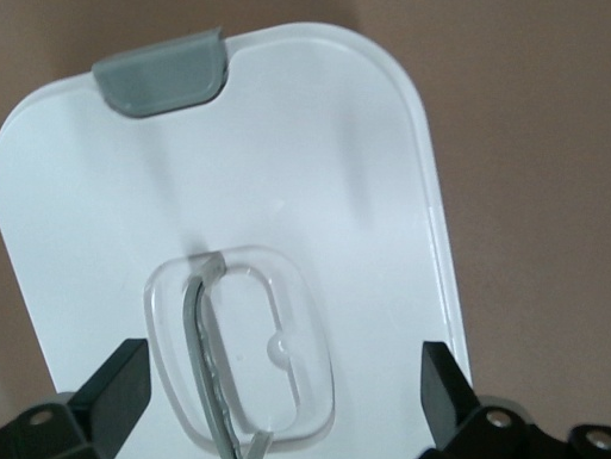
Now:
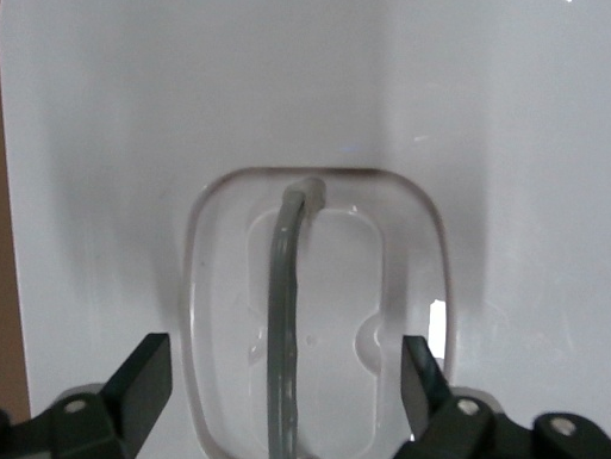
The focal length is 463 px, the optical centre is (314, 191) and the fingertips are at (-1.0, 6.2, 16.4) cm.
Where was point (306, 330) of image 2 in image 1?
[234, 352]
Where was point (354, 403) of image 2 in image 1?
[277, 392]
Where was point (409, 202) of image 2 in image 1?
[276, 261]
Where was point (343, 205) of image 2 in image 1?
[238, 270]
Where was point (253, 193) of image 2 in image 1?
[181, 273]
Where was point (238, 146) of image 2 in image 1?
[164, 246]
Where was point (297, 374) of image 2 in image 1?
[234, 380]
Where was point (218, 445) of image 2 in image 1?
[199, 433]
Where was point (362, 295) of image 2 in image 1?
[264, 323]
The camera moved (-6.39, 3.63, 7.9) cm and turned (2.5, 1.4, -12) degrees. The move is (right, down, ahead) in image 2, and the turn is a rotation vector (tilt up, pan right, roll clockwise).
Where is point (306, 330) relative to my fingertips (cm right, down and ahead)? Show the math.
In image 1: (234, 352)
Lens distortion: small
Corrected for the turn = (234, 352) rotated by (-2.5, -1.4, 12) degrees = (186, 354)
Parallax in x = 186 − 306 = -120 px
Pixels from centre = 186 − 314 = -128 px
Depth = (focal length × move right − pixels from centre × move ahead) / parallax = (463 × (-6.39) − (-128) × 7.9) / (-120) = (-2958.57 − (-1011.2)) / (-120) = -1947.37 / (-120) = 16.2 cm
Right of the camera = (x − centre x) × depth / focal length = (306 − 314) × 16.2 / 463 = -0.3 cm
Down from the camera = (y − centre y) × depth / focal length = (330 − 191) × 16.2 / 463 = 4.9 cm
Offset = (right, down, depth) − fingertips = (-0.3, 4.9, 16.2) − (-1.0, 6.2, 16.4) = (0.7, -1.3, -0.2) cm
Between the fingers? maybe
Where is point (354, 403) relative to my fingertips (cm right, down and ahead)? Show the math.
In image 1: (277, 392)
Lens distortion: small
Corrected for the turn = (277, 392) rotated by (-2.5, -1.4, 12) degrees = (221, 403)
Parallax in x = 221 − 354 = -133 px
Pixels from centre = 221 − 314 = -93 px
Depth = (focal length × move right − pixels from centre × move ahead) / parallax = (463 × (-6.39) − (-93) × 7.9) / (-133) = (-2958.57 − (-734.7)) / (-133) = -2223.87 / (-133) = 16.7 cm
Right of the camera = (x − centre x) × depth / focal length = (354 − 314) × 16.7 / 463 = 1.4 cm
Down from the camera = (y − centre y) × depth / focal length = (403 − 191) × 16.7 / 463 = 7.6 cm
Offset = (right, down, depth) − fingertips = (1.4, 7.6, 16.7) − (-1.0, 6.2, 16.4) = (2.4, 1.4, 0.3) cm
Between the fingers? maybe
